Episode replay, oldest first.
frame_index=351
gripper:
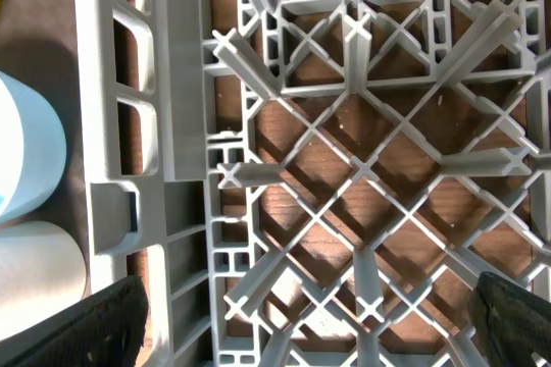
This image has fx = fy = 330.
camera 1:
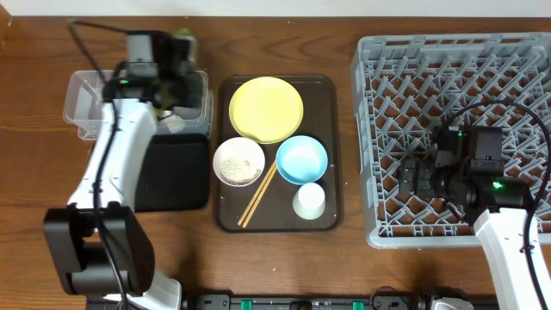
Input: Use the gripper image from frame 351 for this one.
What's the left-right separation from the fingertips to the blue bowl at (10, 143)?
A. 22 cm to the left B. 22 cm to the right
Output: A. 22 cm to the left
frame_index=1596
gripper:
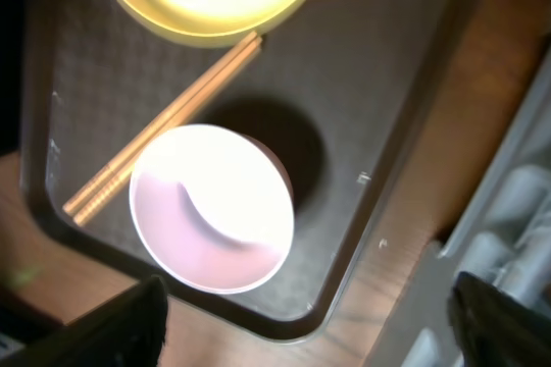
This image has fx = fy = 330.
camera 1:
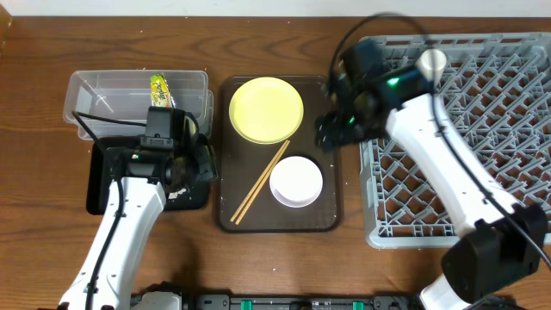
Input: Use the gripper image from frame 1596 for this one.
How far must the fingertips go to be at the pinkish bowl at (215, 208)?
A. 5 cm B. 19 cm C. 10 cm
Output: B. 19 cm
